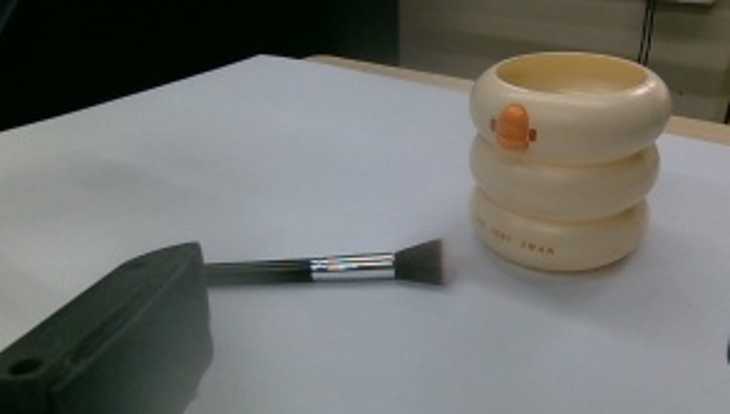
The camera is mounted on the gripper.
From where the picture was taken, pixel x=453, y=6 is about 171.7 cm away.
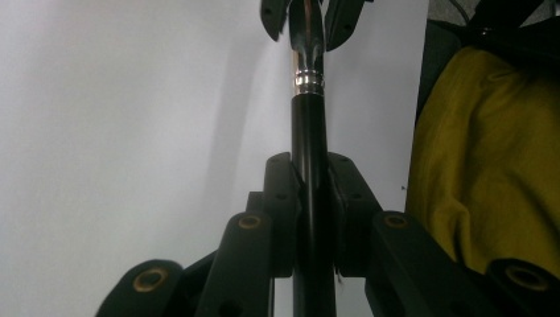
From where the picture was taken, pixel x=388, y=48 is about 17.5 cm away.
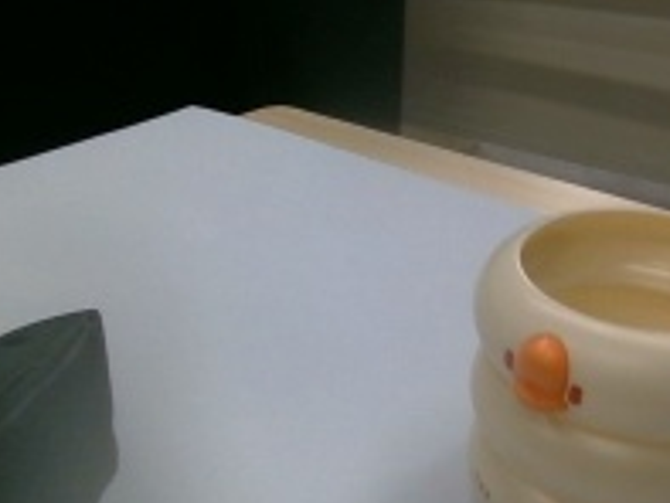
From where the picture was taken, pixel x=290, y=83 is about 124.7 cm away.
